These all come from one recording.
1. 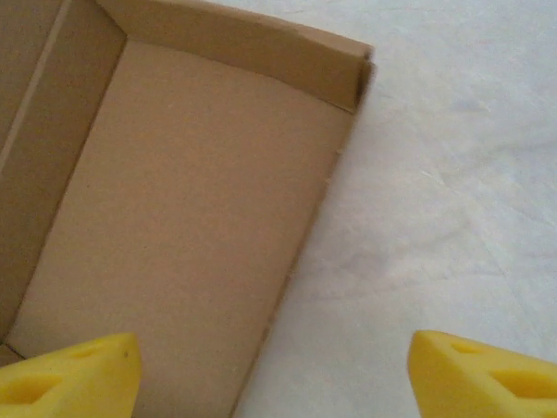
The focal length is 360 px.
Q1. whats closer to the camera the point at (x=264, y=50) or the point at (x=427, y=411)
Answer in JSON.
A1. {"value": "point at (x=427, y=411)"}

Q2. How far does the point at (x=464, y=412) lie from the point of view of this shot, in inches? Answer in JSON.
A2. {"value_in": 2.7}

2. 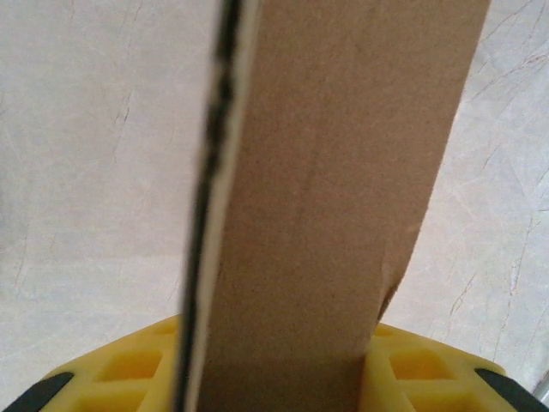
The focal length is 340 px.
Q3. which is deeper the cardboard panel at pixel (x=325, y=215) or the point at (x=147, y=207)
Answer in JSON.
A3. {"value": "point at (x=147, y=207)"}

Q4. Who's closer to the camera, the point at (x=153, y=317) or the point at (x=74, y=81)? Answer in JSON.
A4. {"value": "point at (x=74, y=81)"}

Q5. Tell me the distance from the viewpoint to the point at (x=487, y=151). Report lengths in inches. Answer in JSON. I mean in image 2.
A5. {"value_in": 8.1}

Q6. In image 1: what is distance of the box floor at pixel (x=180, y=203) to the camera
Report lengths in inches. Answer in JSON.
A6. {"value_in": 7.4}

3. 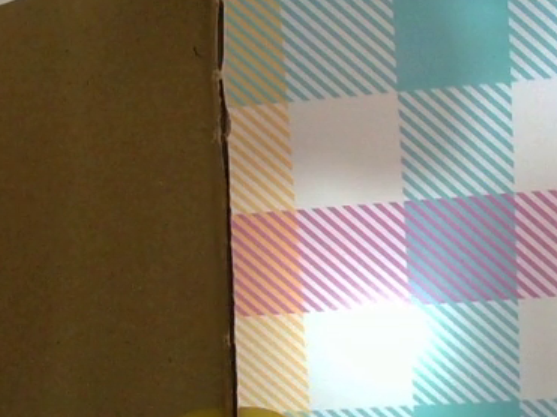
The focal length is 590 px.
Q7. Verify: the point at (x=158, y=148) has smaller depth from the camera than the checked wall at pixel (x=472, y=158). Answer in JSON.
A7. {"value": true}

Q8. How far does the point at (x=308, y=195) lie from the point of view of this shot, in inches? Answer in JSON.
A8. {"value_in": 19.2}

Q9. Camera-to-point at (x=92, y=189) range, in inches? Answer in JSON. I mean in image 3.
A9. {"value_in": 5.3}

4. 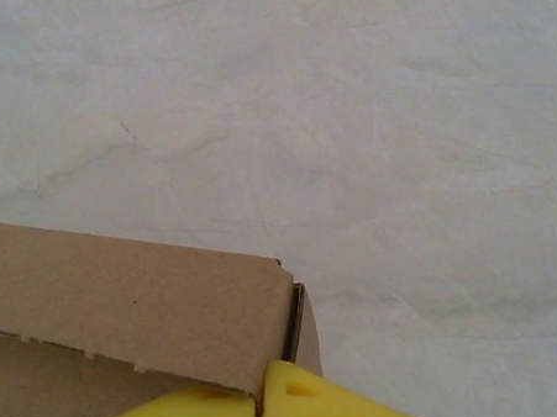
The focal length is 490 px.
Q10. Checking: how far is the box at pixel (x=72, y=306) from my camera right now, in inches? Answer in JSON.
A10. {"value_in": 3.4}

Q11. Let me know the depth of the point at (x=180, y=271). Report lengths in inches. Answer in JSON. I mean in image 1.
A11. {"value_in": 7.3}

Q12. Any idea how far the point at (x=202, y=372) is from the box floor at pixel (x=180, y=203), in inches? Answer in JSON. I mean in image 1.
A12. {"value_in": 3.4}

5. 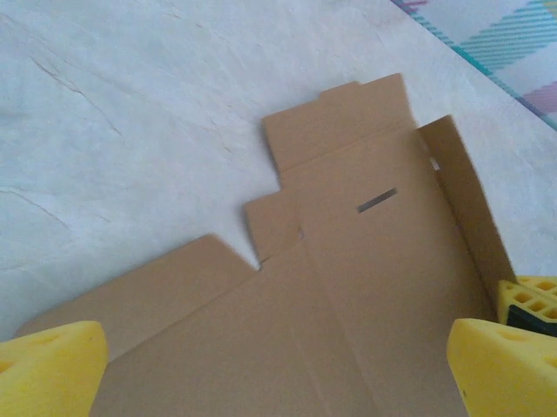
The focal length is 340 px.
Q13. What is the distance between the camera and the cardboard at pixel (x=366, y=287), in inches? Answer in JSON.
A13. {"value_in": 9.7}

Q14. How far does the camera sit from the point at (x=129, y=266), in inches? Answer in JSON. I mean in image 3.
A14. {"value_in": 5.1}

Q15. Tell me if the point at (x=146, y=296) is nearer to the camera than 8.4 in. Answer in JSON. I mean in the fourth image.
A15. {"value": true}

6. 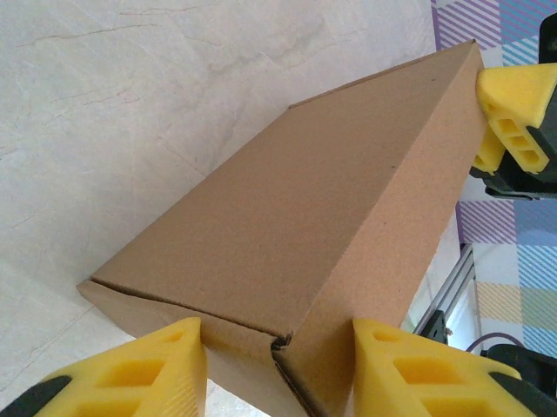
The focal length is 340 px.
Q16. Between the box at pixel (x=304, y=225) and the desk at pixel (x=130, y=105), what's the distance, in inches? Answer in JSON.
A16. {"value_in": 5.3}

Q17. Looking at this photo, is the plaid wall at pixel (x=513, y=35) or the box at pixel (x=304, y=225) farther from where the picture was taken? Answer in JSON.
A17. {"value": "plaid wall"}

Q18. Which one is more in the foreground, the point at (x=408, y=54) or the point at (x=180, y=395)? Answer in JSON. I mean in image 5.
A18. {"value": "point at (x=180, y=395)"}

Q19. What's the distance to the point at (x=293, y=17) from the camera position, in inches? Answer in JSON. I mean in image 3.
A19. {"value_in": 18.6}

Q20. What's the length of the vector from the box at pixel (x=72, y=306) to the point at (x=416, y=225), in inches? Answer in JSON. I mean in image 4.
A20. {"value_in": 8.0}

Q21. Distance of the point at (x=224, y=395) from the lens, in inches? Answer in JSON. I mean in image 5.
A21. {"value_in": 7.2}

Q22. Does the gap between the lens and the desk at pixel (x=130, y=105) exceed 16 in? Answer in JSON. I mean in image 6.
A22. {"value": false}

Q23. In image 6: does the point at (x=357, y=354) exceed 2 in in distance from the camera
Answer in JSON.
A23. {"value": true}

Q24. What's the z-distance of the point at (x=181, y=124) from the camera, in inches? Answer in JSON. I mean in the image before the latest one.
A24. {"value_in": 7.9}

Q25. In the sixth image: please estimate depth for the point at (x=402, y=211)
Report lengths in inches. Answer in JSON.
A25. {"value_in": 4.3}

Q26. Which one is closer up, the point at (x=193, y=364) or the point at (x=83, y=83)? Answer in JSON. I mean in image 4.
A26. {"value": "point at (x=193, y=364)"}

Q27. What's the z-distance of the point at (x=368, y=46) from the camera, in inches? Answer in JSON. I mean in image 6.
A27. {"value_in": 14.9}

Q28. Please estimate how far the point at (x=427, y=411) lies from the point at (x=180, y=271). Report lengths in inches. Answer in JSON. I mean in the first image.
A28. {"value_in": 5.2}

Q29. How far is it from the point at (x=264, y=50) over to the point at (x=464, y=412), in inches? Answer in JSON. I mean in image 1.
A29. {"value_in": 5.9}

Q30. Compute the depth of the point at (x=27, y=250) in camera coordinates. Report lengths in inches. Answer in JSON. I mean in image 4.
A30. {"value_in": 3.9}

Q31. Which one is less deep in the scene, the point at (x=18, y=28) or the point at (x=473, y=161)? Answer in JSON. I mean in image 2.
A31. {"value": "point at (x=18, y=28)"}

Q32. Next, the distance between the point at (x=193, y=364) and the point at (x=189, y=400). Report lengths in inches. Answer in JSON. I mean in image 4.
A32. {"value_in": 0.2}

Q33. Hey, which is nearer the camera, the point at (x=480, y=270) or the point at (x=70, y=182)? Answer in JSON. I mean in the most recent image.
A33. {"value": "point at (x=70, y=182)"}

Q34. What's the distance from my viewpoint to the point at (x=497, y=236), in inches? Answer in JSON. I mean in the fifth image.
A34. {"value_in": 10.2}

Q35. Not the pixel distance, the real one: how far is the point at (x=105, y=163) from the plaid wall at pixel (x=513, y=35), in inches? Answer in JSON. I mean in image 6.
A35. {"value_in": 24.5}

